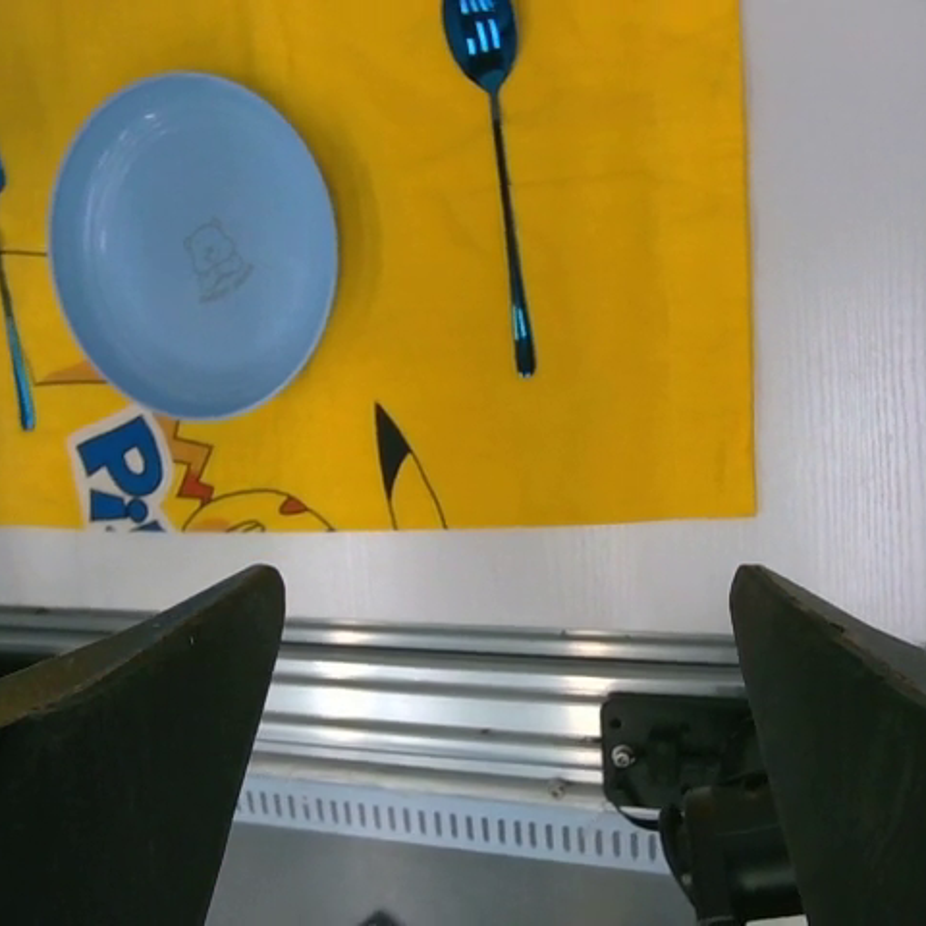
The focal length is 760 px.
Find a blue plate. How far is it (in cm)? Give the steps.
Position in the image: (195, 240)
Endpoints: (192, 74), (192, 417)
Size in the image = 417 − 74 = 343 px
Real size ≈ 19.8 cm
Distance from the camera = focal length × real size ÷ size in the image = 760 × 19.8 ÷ 343 = 43.9 cm
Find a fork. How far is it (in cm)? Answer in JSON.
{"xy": [481, 29], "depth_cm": 38.4}
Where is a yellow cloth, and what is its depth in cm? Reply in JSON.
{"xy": [631, 429], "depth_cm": 42.1}
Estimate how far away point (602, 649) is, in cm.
45.5
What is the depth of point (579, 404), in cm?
42.6
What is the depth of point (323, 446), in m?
0.472
